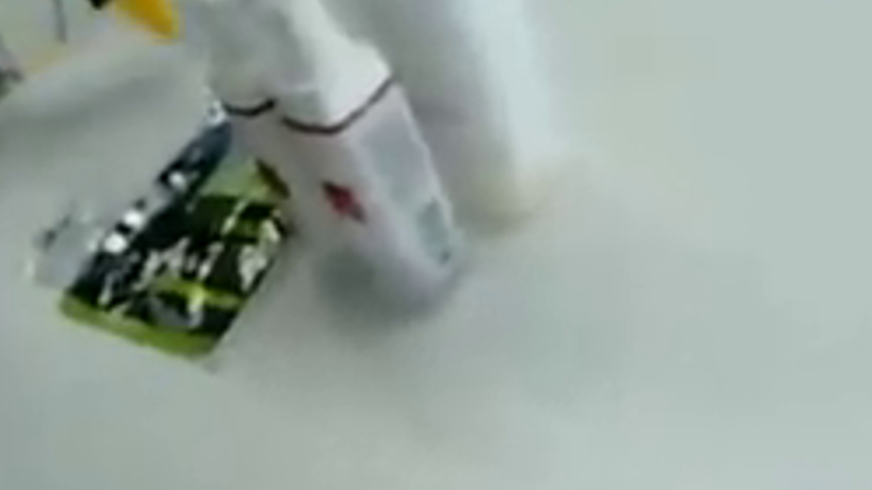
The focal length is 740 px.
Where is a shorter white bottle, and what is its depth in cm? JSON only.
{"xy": [355, 148], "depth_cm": 20.4}
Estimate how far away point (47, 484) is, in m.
0.249
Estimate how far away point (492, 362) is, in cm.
21.7
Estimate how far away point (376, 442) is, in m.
0.212
